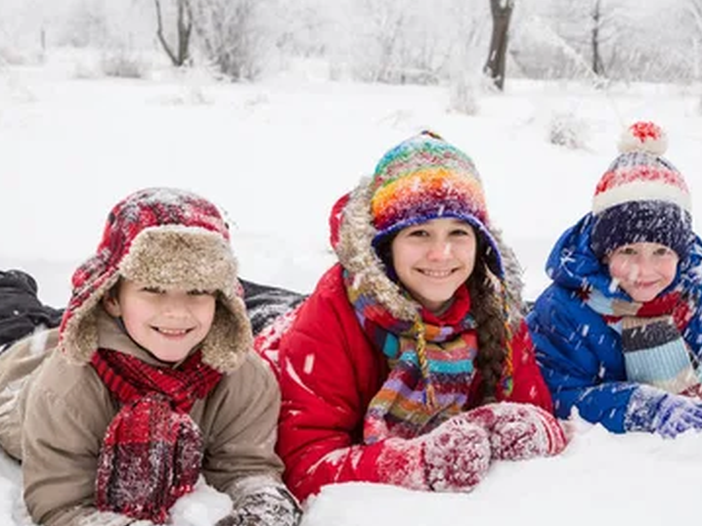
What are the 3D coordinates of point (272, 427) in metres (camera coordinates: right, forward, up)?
(-0.23, 2.14, -0.49)

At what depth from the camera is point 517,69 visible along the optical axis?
2405 cm

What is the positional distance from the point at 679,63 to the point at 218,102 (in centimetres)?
1270

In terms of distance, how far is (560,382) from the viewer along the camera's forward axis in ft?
8.55

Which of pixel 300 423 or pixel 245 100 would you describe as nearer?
pixel 300 423

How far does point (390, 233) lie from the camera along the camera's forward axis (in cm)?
223

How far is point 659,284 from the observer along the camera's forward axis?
2531 mm

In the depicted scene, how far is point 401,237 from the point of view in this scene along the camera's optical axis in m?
2.20

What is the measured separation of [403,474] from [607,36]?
22126 millimetres

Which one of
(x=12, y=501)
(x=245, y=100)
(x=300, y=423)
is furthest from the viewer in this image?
(x=245, y=100)

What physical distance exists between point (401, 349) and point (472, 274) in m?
0.38

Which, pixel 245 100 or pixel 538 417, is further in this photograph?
pixel 245 100

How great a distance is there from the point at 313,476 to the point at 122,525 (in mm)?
512

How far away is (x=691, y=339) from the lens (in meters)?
2.79

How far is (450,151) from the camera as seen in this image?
2.28 m

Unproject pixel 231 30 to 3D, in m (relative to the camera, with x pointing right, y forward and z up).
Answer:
(-3.22, 20.16, 6.38)

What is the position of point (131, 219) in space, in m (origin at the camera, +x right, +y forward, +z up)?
(-0.56, 1.92, 0.11)

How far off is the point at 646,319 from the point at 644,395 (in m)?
0.39

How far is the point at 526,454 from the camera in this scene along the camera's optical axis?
1860mm

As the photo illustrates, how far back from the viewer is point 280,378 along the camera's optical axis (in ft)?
7.50

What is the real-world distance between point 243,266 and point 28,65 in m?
17.7

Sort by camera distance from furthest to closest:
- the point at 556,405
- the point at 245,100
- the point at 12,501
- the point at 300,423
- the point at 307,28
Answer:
the point at 307,28 → the point at 245,100 → the point at 556,405 → the point at 300,423 → the point at 12,501
